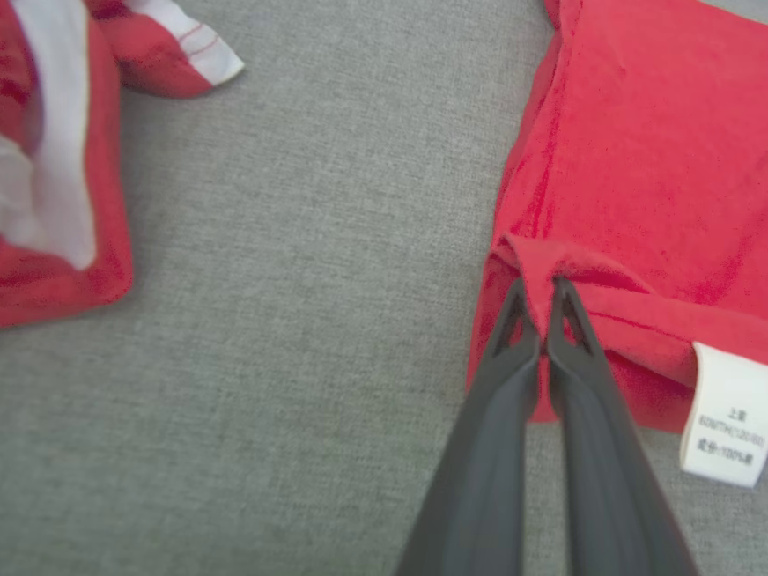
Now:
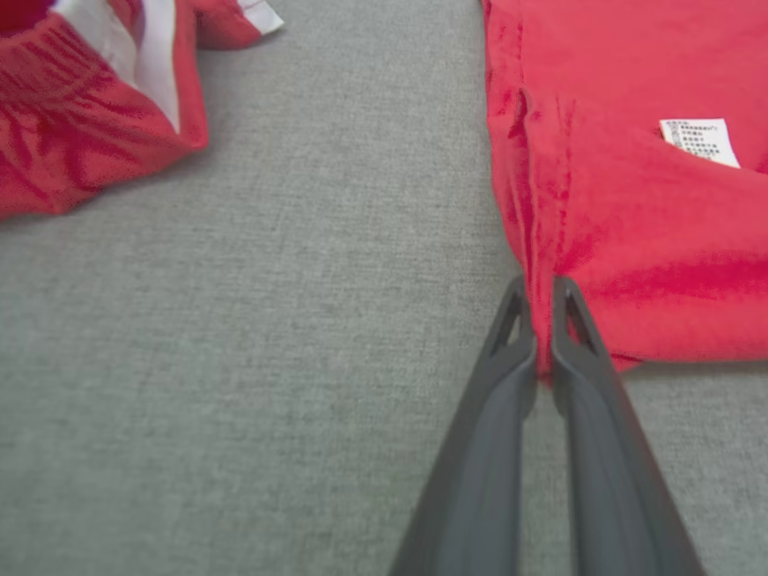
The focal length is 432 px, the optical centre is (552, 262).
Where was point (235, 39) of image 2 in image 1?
[177, 90]
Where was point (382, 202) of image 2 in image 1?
[349, 376]
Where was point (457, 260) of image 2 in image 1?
[430, 468]
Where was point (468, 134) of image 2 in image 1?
[460, 277]
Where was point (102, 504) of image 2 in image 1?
out of view
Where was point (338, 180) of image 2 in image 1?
[297, 339]
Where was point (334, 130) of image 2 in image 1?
[297, 256]
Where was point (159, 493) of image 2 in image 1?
out of view
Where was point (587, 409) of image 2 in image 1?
on the gripper
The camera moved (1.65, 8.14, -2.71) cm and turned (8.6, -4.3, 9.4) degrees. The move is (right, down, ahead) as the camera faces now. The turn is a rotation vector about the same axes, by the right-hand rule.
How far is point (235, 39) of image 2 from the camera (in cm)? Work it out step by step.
Match in image 1: (177, 90)
Lens distortion: too large to triangulate
Depth by eye ≈ 18.2 cm
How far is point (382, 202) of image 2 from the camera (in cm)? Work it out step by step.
Match in image 1: (349, 376)
Lens distortion: small
With the camera's turn undone = (349, 376) rotated by (-8.6, 4.3, -9.4) degrees = (404, 474)
Shift in y = 474 − 202 = 272 px
Pixels from centre = 474 − 262 = 212 px
Depth = (focal length × move down − pixels from centre × move ahead) ÷ shift = (432 × 8.14 − 212 × (-2.71)) ÷ 272 = (3516.48 − (-574.52)) ÷ 272 = 4091 ÷ 272 = 15.0 cm
